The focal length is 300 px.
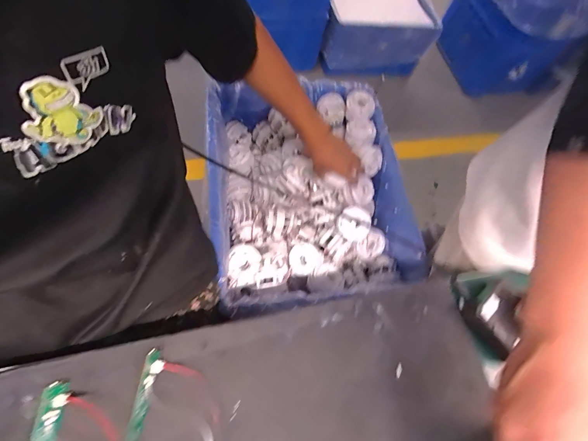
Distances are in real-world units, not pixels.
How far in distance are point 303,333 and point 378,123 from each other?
0.543 metres

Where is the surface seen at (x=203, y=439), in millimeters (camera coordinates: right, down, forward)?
(-81, 196, 266)

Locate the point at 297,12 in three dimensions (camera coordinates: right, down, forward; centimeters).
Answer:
(1.5, -82.1, 117.0)

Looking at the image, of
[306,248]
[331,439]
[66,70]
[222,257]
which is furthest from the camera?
[306,248]

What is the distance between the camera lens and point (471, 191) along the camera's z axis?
0.435 m

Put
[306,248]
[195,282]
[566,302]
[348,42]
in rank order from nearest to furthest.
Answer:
1. [566,302]
2. [195,282]
3. [306,248]
4. [348,42]

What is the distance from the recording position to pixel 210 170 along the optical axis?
59.3cm

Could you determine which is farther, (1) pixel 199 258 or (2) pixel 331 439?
(1) pixel 199 258

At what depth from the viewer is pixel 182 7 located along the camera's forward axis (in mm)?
320

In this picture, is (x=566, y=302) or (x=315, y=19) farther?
(x=315, y=19)

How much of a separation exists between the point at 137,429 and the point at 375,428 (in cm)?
22.0

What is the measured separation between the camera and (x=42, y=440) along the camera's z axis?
24.8 cm

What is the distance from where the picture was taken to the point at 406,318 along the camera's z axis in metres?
0.339

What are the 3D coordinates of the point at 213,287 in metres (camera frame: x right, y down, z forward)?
(-0.121, 0.101, 0.443)

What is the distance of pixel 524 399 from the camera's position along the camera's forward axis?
0.211 metres

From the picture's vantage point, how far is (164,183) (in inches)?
14.62

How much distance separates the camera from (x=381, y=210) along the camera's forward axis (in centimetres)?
68.8

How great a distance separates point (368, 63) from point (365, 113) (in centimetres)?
60.7

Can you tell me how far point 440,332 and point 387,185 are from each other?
39.6cm

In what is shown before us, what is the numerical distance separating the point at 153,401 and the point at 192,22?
1.271 feet

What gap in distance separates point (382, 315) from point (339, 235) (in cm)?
33.5

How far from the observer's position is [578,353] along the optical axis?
228 mm
